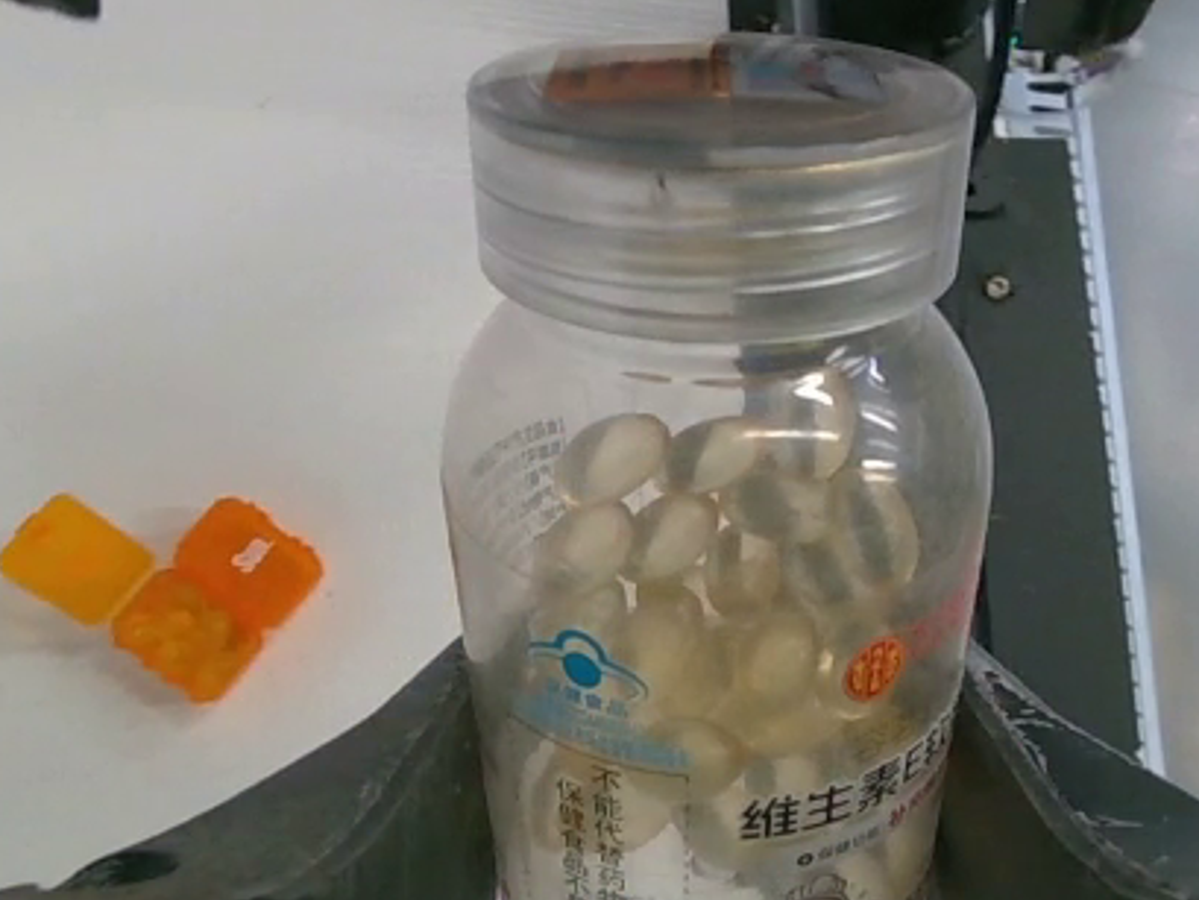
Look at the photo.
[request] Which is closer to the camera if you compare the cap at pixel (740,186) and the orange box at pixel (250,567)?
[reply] The cap
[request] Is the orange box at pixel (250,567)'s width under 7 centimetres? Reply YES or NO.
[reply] YES
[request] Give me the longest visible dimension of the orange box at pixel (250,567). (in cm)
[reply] Approx. 4 centimetres
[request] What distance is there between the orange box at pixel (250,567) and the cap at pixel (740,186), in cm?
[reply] Approx. 32 centimetres
